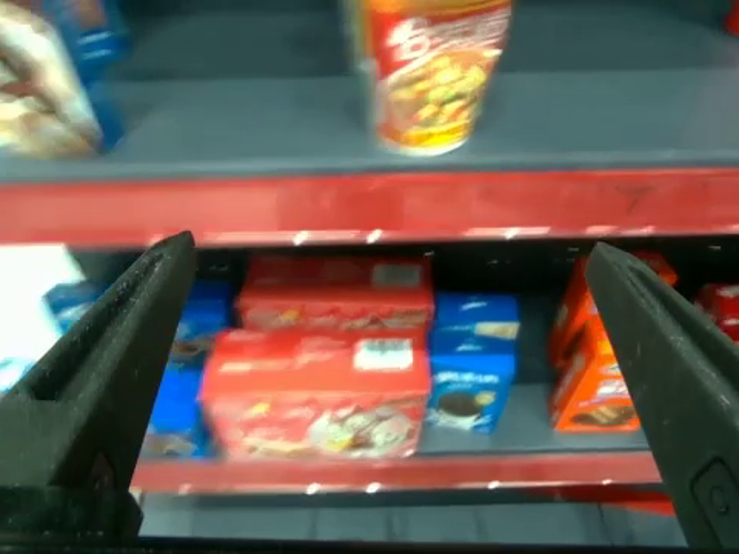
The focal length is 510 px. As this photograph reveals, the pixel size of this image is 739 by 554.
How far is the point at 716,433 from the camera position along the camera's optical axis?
8.3 centimetres

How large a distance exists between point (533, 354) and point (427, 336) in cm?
19.8

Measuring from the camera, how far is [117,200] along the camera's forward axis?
0.329 m

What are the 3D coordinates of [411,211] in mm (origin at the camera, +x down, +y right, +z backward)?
(-42, 26, -333)

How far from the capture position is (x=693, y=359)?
91 millimetres

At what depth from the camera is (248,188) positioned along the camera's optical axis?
1.076ft

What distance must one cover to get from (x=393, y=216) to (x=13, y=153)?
0.266m

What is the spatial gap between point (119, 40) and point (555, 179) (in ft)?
1.247

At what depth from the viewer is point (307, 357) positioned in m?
0.527

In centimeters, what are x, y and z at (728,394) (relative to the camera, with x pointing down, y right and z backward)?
(1.9, 5.8, -8.5)

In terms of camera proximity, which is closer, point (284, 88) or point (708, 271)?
point (284, 88)

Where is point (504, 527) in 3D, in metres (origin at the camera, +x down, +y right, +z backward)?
(0.427, 0.227, -0.867)

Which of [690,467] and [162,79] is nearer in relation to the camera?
[690,467]

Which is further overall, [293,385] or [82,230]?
[293,385]

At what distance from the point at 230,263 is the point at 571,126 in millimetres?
473

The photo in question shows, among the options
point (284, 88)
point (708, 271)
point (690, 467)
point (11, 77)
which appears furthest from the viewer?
point (708, 271)

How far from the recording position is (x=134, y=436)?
0.302 ft

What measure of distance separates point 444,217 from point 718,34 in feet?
1.105

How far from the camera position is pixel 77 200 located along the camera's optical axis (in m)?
0.329

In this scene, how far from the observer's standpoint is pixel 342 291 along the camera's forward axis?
590mm

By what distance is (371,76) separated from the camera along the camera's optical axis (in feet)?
1.010

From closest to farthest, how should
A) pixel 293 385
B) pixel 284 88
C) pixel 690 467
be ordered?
pixel 690 467 → pixel 284 88 → pixel 293 385

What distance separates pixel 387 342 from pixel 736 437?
0.466m
